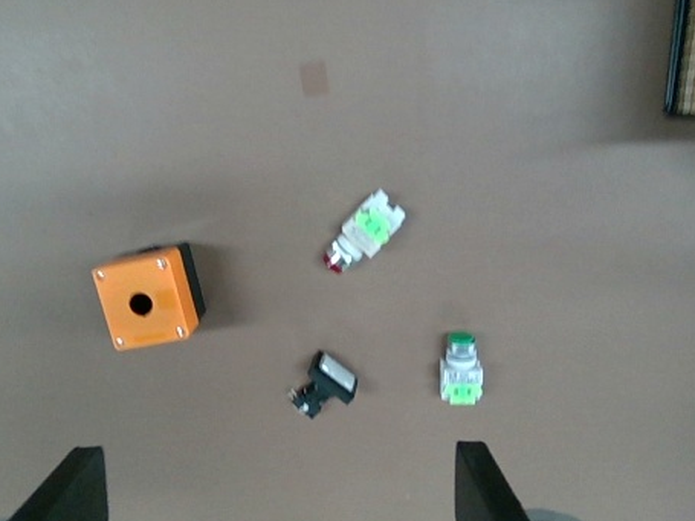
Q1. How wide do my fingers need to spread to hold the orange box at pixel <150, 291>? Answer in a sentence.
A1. The width of the orange box at pixel <150, 291> is 8.9 cm.

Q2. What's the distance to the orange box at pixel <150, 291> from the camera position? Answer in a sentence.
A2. The z-distance from the camera to the orange box at pixel <150, 291> is 52.3 cm.

